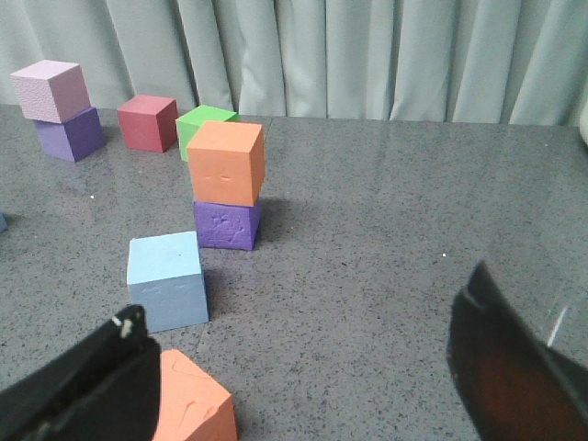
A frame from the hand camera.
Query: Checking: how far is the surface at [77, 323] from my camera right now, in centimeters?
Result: 40.9 centimeters
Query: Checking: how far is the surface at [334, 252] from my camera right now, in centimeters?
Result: 48.6 centimeters
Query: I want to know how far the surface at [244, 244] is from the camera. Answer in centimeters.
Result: 48.3 centimeters
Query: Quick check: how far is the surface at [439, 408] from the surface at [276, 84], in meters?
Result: 0.545 meters
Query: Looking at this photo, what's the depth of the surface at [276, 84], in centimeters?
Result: 73.5 centimeters
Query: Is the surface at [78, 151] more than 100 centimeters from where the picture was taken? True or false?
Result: false
